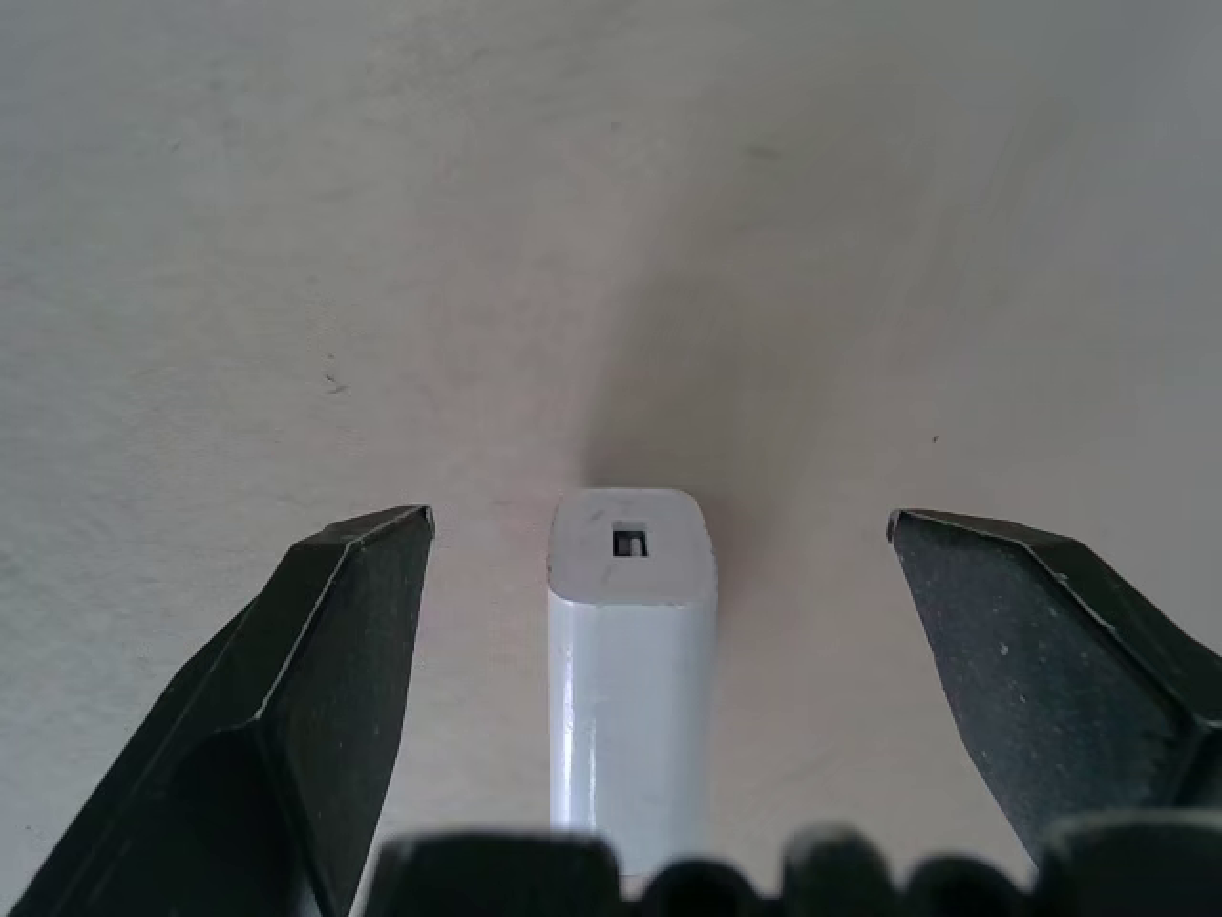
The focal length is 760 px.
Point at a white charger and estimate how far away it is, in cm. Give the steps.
Location: (631, 660)
Edges: (548, 682), (711, 682)
Span in pixels = 711 − 548 = 163 px
True span ≈ 2.3 cm
Distance from the camera = focal length × true span / span in pixels = 760 × 2.3 / 163 = 10.7 cm
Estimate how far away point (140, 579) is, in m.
0.13
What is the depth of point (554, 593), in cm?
10.2
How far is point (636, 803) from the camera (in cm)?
10.9
